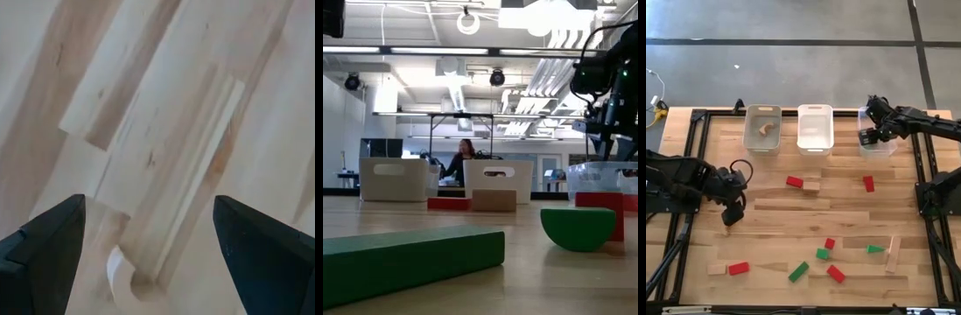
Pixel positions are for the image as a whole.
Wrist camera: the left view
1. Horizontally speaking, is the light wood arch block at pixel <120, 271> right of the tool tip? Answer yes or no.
No.
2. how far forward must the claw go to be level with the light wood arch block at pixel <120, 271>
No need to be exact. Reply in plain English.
Counting only the direction the gripper points, the light wood arch block at pixel <120, 271> is ahead of the jaw tips by 0.08 m.
